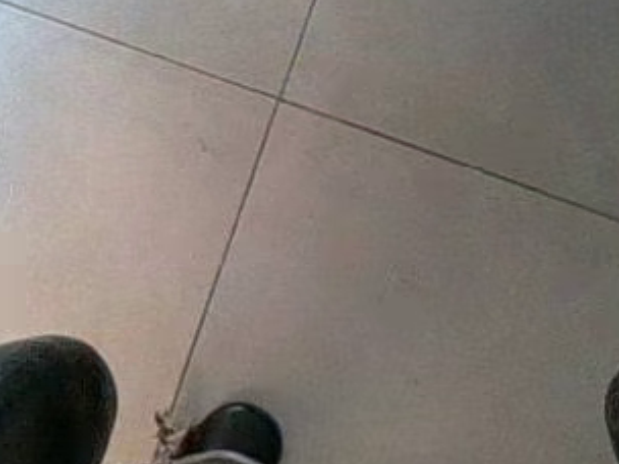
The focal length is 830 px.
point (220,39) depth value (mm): 621
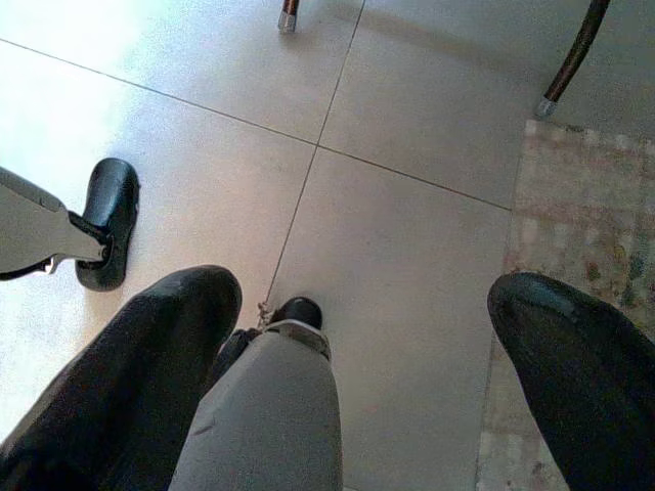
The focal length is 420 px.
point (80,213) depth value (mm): 612
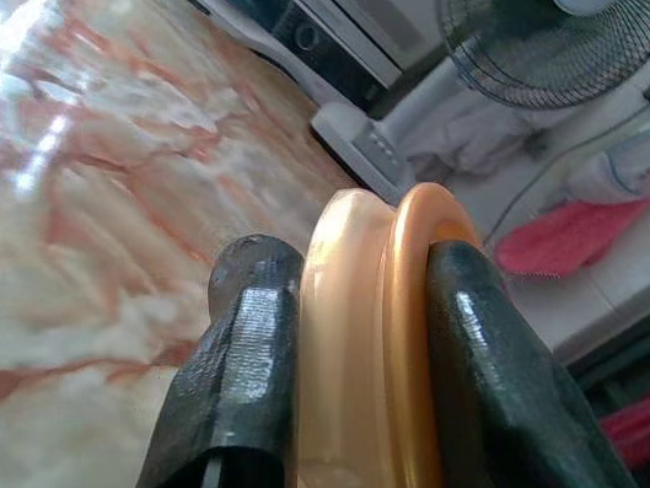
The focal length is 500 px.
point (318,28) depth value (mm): 1001
